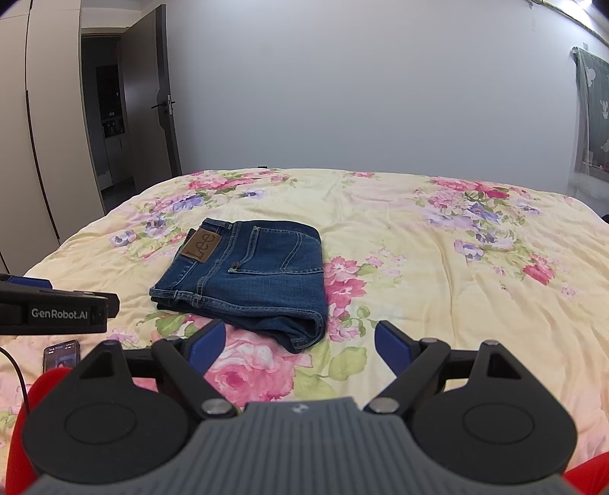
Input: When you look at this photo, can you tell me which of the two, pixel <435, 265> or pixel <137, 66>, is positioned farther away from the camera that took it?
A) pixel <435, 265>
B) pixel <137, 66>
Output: B
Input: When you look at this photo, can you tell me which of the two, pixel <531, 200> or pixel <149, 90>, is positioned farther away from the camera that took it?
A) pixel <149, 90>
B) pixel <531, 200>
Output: A
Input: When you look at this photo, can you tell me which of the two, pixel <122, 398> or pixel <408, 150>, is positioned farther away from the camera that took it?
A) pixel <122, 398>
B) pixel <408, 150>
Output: B
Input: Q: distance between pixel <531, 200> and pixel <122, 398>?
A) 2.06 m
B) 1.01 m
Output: B
